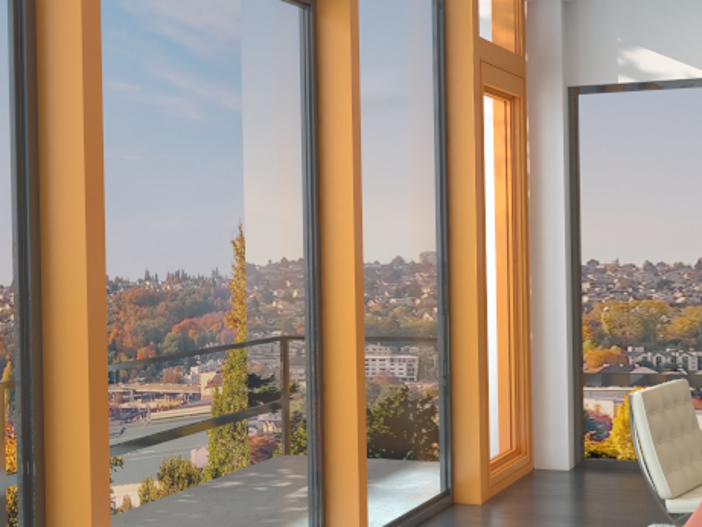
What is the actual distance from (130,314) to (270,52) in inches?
62.8

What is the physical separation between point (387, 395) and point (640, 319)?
2.70 meters

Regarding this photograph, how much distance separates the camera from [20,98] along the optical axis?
13.3ft

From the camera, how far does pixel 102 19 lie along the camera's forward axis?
4510mm

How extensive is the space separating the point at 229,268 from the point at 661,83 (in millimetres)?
4576

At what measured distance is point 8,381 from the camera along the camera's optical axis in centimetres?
400

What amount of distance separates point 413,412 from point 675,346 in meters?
2.41

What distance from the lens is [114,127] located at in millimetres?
4575

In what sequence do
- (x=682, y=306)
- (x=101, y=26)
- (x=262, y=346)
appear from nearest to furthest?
(x=101, y=26), (x=262, y=346), (x=682, y=306)

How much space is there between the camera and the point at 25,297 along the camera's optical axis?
407 cm

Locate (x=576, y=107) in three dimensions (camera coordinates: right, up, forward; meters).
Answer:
(1.52, 1.06, 9.19)

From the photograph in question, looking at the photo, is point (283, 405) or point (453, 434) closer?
point (283, 405)

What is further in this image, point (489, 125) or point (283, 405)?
point (489, 125)

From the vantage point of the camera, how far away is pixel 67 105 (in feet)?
13.3

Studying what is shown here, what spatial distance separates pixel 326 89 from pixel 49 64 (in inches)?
87.3

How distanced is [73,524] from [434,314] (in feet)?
13.1

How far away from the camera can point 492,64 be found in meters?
8.30

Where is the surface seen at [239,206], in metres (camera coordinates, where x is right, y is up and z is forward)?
(-0.45, 0.23, 5.46)

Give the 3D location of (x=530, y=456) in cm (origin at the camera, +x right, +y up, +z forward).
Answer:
(120, -129, 907)

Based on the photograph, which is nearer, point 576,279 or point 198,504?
point 198,504

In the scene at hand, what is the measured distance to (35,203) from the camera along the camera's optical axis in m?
4.08

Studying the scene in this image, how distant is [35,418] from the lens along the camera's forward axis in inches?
160

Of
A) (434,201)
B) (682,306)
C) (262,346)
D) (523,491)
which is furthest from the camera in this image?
(682,306)
